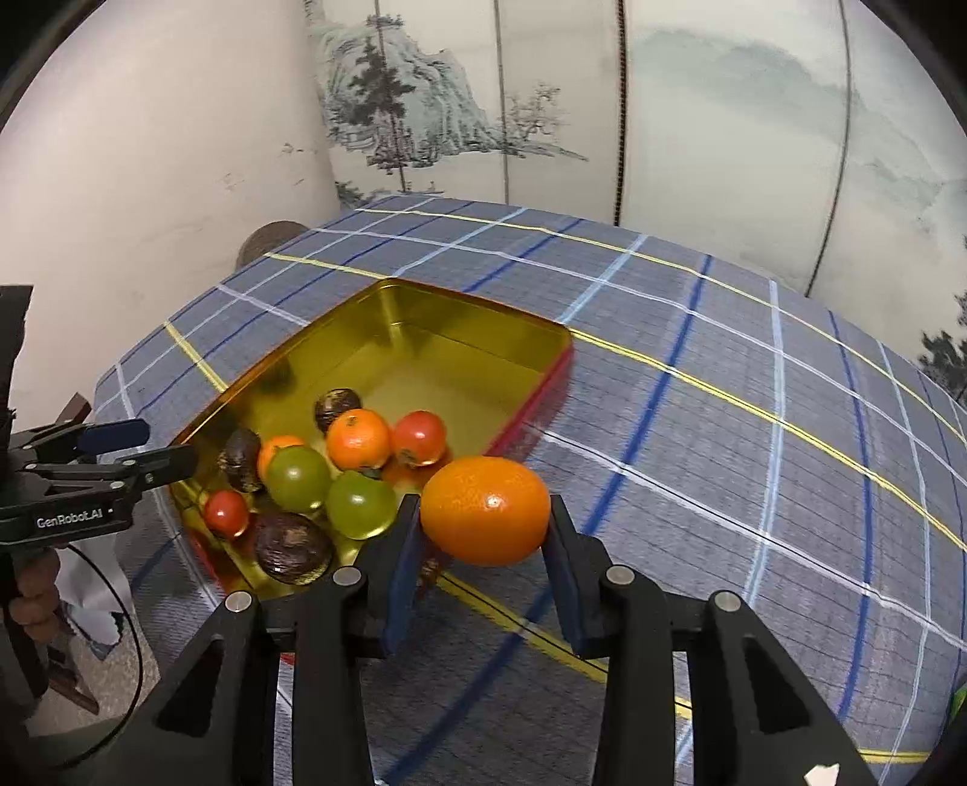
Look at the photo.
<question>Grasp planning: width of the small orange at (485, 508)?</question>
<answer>3.7 cm</answer>
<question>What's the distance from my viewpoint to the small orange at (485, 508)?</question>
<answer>9.7 cm</answer>
